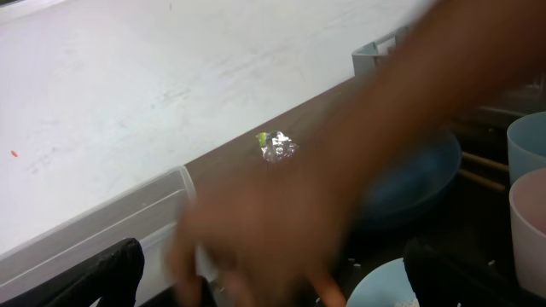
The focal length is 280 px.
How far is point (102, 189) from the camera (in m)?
0.558
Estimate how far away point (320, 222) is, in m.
0.142
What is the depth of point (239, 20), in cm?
56.5
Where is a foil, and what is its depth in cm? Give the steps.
Location: (277, 146)
Endpoints: (261, 149), (291, 140)
Size in the image = sqrt((291 - 261)^2 + (149 - 140)^2) = 31 px
Physical size: about 5.3 cm
Depth = focal length * physical size / size in the image = 280 * 5.3 / 31 = 47.9 cm
